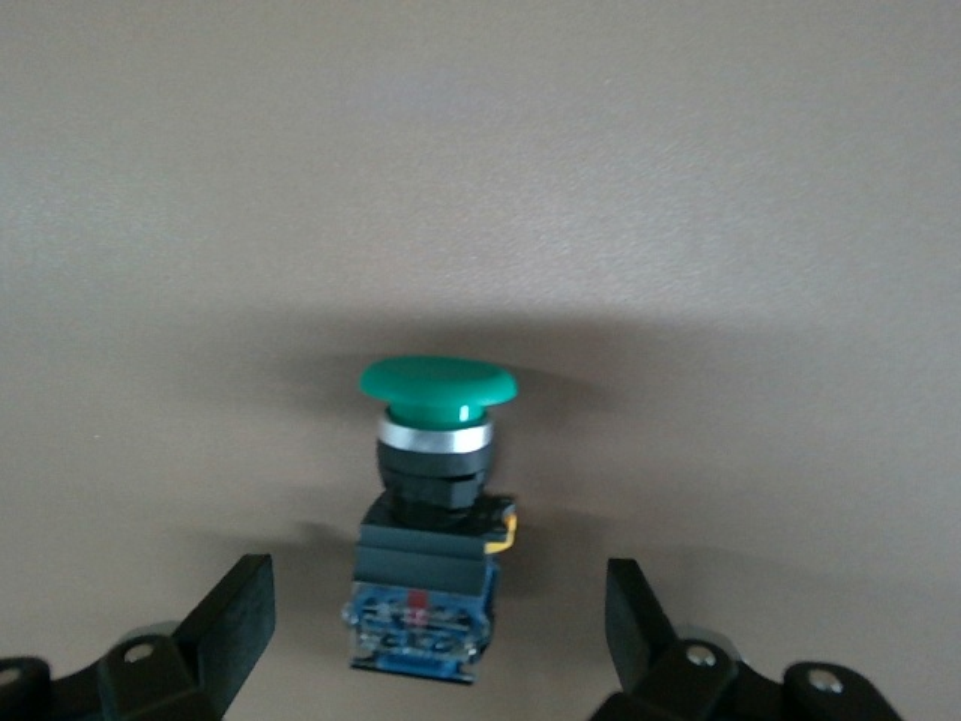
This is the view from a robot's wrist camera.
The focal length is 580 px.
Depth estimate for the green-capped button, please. 138 mm.
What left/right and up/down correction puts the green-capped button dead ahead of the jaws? Left 2 mm and up 56 mm.
